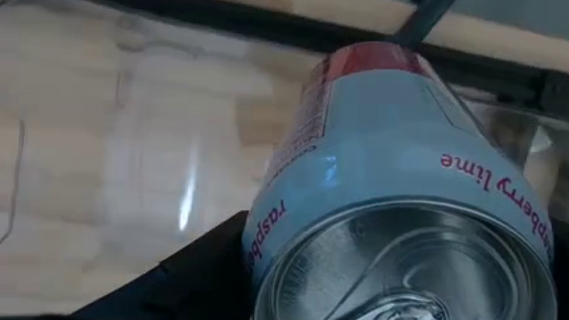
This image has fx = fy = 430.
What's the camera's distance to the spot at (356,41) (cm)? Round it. approx. 25 cm
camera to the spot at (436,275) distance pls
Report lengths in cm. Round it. approx. 8 cm
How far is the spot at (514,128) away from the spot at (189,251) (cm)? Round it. approx. 24 cm
